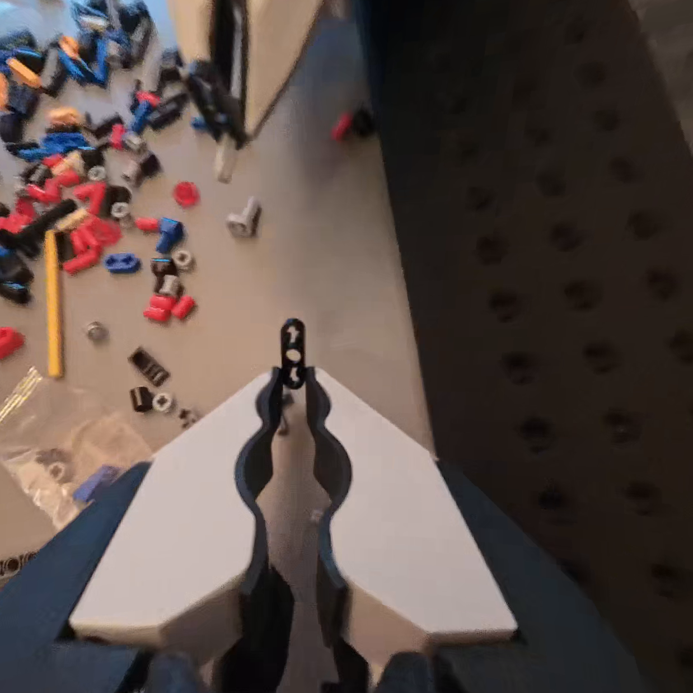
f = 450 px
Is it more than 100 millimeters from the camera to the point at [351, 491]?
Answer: no
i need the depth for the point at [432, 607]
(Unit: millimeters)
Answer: 63 millimeters
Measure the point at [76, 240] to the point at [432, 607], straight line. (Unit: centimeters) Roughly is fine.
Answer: 21 centimeters
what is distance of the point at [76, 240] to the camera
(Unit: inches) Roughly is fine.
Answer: 8 inches
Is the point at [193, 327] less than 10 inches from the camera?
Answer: yes
